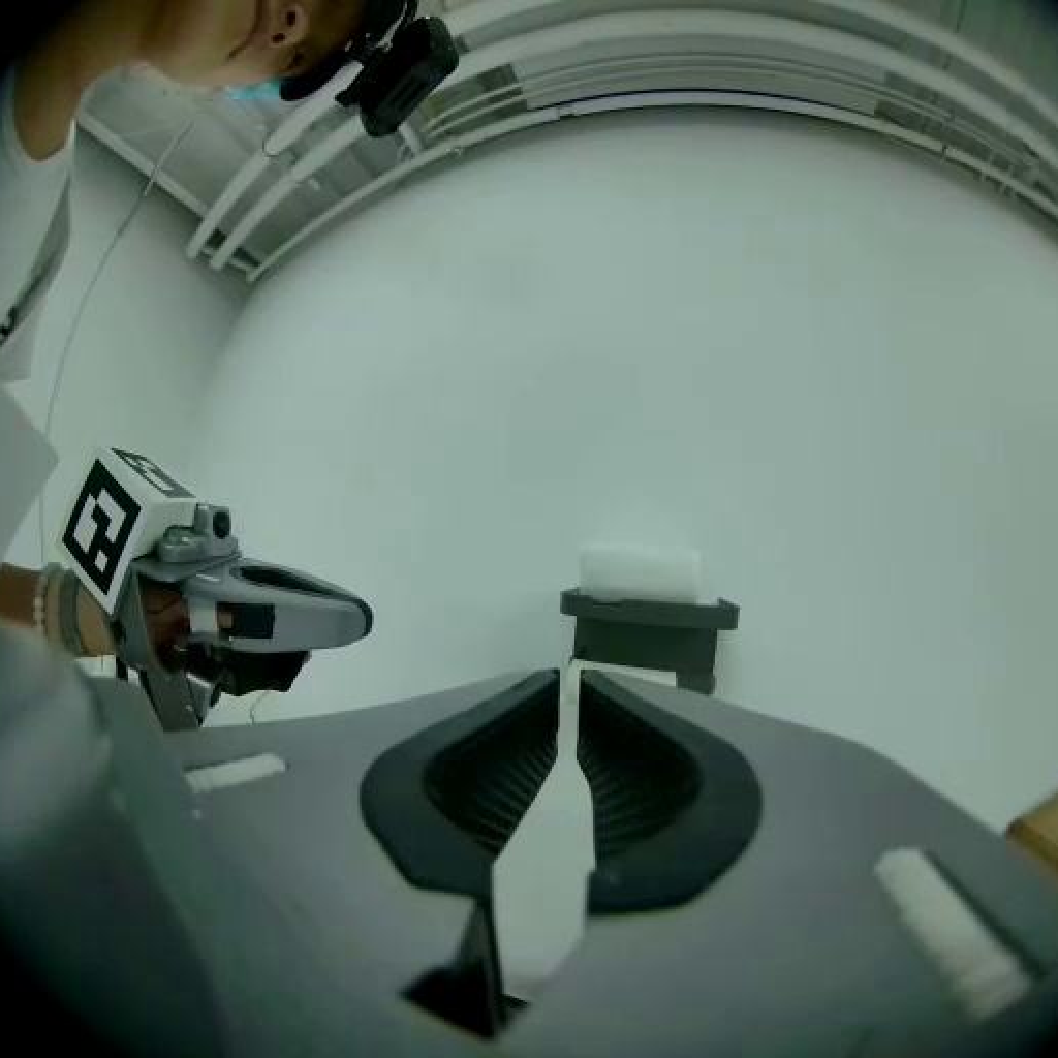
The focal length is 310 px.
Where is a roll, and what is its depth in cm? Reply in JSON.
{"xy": [639, 569], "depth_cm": 26.5}
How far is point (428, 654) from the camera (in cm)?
38.7
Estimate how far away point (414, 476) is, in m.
0.452
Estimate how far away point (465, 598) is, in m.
0.391
